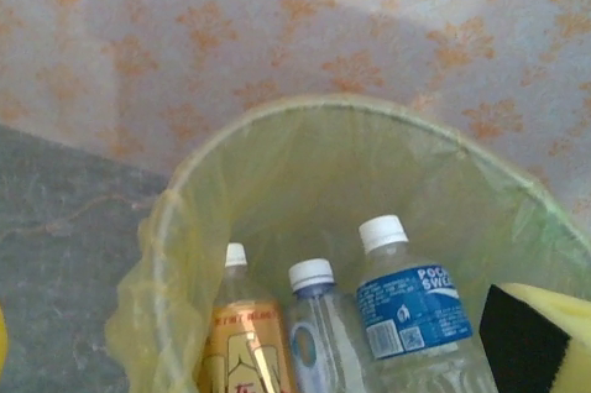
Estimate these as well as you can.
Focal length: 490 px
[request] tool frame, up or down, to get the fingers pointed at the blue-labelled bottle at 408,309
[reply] It's down in the gripper's frame.
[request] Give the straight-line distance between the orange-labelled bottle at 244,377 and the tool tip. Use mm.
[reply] roughly 246 mm
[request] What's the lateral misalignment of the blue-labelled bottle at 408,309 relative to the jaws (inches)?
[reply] From here, 4.1 in to the right.
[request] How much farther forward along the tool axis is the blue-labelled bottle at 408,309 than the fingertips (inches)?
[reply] About 6.0 in along the axis.
